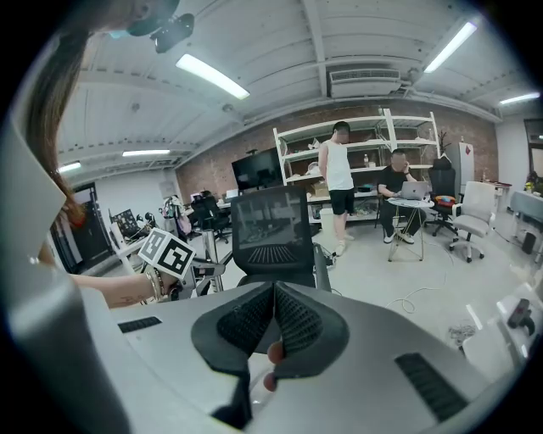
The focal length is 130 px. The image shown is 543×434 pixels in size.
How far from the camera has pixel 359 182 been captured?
2.432m

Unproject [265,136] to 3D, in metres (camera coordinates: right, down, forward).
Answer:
(-0.249, -2.057, 2.883)

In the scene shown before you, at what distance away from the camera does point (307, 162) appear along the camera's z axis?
273.1 centimetres

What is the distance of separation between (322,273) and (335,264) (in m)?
1.114

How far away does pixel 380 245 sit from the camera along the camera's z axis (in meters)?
1.498

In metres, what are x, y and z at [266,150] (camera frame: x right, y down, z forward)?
(-0.177, -1.474, 2.554)

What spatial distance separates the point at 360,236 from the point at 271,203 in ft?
5.871

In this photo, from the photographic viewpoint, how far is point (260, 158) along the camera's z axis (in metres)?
2.663

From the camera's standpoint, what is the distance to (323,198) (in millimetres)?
2283

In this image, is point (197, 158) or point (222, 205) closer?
point (222, 205)

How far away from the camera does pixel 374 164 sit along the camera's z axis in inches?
70.69

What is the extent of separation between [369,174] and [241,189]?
298.5 cm

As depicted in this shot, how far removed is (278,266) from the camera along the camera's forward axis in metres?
0.767

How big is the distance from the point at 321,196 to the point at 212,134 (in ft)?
12.061

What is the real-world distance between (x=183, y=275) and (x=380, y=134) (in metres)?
3.477

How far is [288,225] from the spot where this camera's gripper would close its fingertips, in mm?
619

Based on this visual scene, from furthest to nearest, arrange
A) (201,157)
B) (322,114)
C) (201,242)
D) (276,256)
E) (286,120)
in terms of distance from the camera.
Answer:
(201,157)
(201,242)
(286,120)
(322,114)
(276,256)

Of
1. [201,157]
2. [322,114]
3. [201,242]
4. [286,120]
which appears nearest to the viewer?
[322,114]

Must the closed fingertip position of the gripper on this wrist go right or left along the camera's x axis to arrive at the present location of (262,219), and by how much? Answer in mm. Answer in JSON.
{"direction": "left", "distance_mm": 69}

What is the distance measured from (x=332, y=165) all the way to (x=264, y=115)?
2401 millimetres

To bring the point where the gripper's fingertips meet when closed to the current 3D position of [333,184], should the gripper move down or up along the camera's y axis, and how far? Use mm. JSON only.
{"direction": "up", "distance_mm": 500}

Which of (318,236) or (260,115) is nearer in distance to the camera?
(318,236)

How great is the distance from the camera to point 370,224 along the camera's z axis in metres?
2.147

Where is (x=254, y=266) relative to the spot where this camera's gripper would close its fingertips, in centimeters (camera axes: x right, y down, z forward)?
(-12.2, 25.1, 68.7)

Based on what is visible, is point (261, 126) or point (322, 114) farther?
point (261, 126)

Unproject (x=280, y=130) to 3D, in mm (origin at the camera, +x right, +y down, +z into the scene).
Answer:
(126, -2112, 2719)

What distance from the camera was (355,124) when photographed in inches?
70.83
